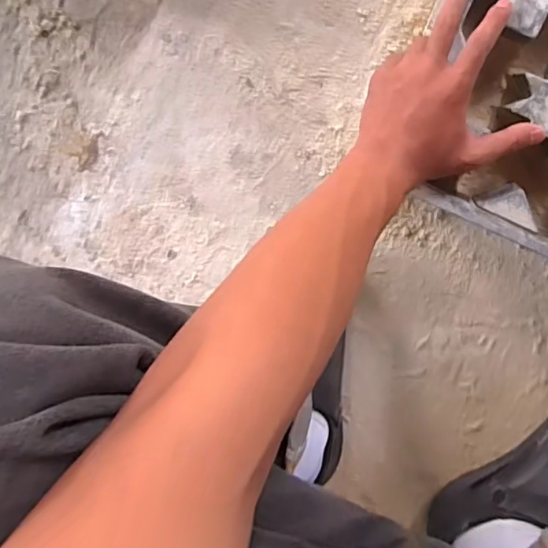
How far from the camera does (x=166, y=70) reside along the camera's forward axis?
58.2 centimetres

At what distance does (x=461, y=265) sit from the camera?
1.886ft

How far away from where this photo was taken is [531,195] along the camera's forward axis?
461 millimetres

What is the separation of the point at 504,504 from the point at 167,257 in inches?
16.97

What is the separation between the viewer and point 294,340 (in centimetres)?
23.9

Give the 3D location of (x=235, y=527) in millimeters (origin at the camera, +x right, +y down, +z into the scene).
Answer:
(-9, 80, 214)

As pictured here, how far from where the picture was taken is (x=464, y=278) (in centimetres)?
57.8

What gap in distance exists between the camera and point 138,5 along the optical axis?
0.576 meters

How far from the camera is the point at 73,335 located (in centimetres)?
24.9

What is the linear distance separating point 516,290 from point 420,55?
302 mm

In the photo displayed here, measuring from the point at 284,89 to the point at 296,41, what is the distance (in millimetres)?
53

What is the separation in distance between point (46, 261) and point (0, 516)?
521 mm

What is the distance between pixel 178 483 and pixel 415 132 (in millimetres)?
280

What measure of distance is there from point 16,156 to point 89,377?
52.5cm

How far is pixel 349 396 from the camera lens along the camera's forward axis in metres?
0.645

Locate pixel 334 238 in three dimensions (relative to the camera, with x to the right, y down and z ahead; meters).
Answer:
(0.034, -0.022, 0.290)

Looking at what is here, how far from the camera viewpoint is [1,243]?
0.709 meters

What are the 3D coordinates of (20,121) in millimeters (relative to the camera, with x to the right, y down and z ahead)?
(-290, -189, 658)
